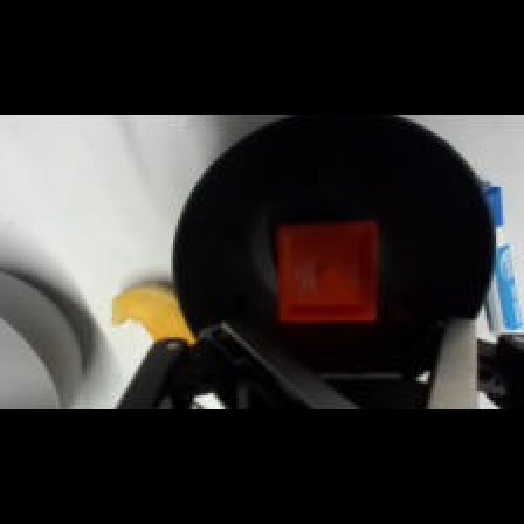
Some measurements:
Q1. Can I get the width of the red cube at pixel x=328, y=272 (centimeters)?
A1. Around 5.5 cm across.

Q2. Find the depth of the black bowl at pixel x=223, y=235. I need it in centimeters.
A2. Approximately 18.3 cm.

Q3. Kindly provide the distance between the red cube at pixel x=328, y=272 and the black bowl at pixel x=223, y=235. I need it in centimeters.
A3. My estimate is 7.0 cm.

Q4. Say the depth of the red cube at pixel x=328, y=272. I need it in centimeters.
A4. That's 16.5 cm.

